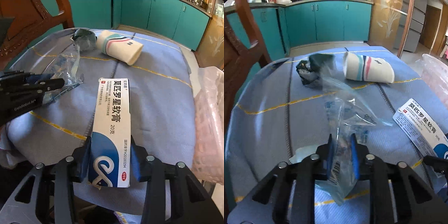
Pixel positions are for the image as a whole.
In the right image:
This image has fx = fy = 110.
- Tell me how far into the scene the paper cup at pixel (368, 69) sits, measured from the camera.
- 6.7 inches
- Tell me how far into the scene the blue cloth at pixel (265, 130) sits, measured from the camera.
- 6.0 inches
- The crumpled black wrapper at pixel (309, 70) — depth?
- 6.7 inches
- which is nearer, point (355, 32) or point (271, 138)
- point (271, 138)
